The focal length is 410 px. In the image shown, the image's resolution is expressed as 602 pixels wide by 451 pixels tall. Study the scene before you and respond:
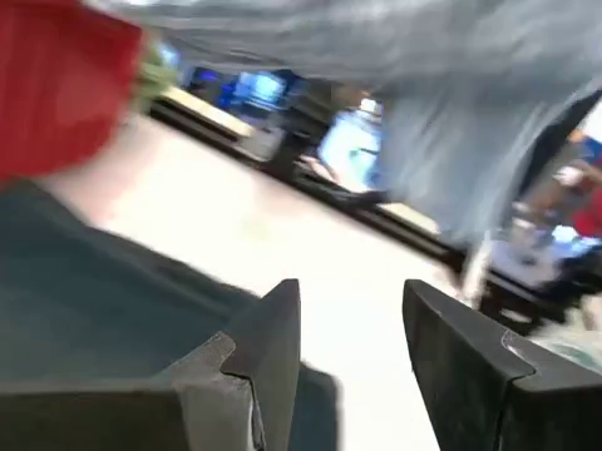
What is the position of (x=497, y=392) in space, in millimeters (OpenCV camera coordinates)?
(30, 25, 60)

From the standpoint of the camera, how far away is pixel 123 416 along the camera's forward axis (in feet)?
0.118

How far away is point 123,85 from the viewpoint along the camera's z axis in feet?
1.542

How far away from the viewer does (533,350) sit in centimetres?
6.5

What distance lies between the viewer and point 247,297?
288 mm

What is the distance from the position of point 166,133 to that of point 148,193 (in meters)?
0.196

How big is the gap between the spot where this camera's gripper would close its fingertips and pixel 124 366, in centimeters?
14.6

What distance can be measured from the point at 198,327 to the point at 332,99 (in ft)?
1.709

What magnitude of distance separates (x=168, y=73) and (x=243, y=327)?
59.4 centimetres

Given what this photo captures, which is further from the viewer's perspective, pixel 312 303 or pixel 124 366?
pixel 312 303

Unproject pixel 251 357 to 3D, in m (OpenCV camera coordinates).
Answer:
(-0.008, 0.021, 0.065)

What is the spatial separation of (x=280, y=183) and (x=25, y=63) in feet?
1.493

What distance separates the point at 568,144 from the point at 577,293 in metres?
0.337

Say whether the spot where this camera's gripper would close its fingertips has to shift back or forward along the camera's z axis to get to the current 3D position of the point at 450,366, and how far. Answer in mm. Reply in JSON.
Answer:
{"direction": "back", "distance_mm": 33}

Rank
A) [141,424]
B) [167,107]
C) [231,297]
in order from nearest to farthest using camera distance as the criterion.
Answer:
[141,424] → [231,297] → [167,107]

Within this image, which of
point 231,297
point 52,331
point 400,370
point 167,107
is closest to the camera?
point 52,331

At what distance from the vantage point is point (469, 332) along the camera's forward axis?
0.072m

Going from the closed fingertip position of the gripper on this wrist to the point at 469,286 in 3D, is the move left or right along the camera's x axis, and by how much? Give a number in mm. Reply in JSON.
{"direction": "right", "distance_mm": 286}

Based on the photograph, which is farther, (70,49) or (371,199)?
(371,199)

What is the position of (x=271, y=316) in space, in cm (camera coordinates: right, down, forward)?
(-0.6, 1.8, 8.2)

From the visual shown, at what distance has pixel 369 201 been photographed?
776mm

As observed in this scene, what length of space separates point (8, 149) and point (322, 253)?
39.6cm

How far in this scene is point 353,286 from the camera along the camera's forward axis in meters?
0.573

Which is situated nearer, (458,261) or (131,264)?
(131,264)

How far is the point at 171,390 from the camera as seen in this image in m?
0.035

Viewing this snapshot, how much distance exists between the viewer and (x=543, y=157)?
65.8 cm

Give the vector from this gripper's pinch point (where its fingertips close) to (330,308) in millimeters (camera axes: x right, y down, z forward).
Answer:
(23, 85, 399)
